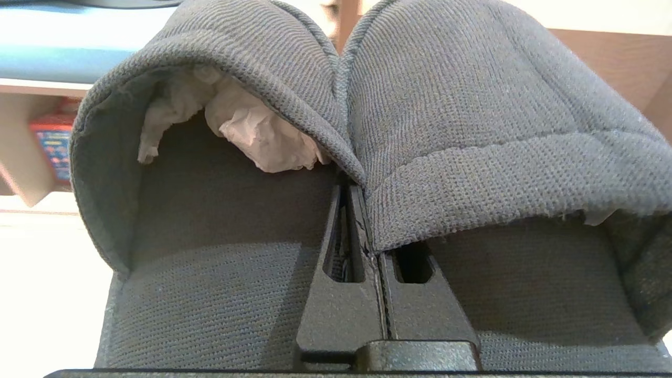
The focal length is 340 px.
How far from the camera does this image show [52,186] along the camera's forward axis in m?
0.946

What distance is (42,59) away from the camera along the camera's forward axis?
2.170 feet

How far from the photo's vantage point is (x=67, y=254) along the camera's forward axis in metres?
0.876

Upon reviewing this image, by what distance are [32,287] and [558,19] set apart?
4.124 ft

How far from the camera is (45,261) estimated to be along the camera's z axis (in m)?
0.856

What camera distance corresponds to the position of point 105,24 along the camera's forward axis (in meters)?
0.701

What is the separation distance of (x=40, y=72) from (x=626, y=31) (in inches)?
44.23

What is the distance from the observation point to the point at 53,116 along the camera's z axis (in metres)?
0.884

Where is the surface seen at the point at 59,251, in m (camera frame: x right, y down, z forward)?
(-0.723, 0.162, 0.880)

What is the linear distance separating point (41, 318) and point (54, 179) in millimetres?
399

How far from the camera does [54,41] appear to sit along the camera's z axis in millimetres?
650

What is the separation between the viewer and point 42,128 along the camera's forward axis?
2.824ft

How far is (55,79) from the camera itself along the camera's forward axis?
68.4cm

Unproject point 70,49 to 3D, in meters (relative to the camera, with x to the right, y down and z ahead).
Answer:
(-0.515, -0.273, 0.654)

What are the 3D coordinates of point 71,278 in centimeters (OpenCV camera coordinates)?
(-64.9, 21.8, 82.6)

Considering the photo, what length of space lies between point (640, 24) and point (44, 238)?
1.432 m
